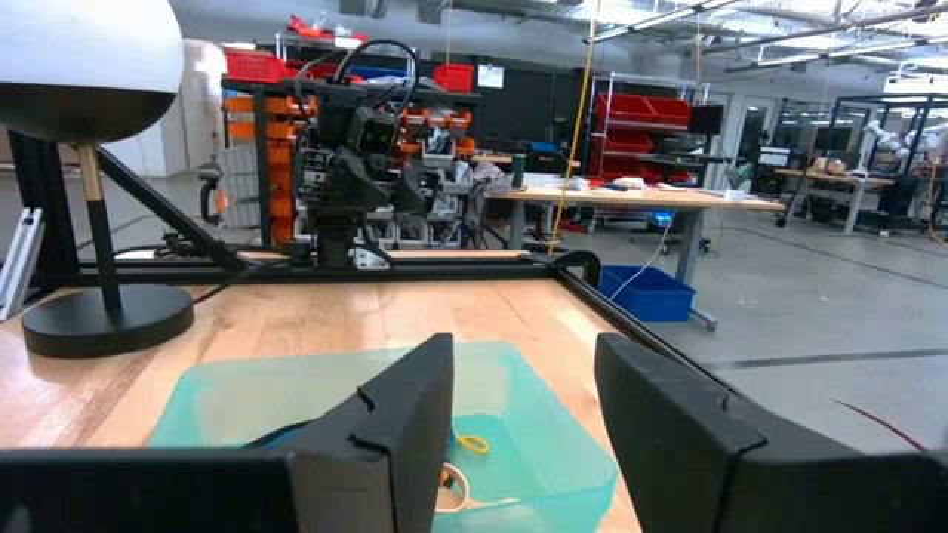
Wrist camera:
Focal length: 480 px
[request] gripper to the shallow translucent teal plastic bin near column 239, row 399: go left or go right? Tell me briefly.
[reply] Left, no doubt.
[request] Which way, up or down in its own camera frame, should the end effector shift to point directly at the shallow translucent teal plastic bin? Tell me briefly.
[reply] Down, in the camera frame.
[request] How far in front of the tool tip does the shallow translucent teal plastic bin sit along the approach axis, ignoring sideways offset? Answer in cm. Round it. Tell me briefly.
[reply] 21 cm in the pointing direction.
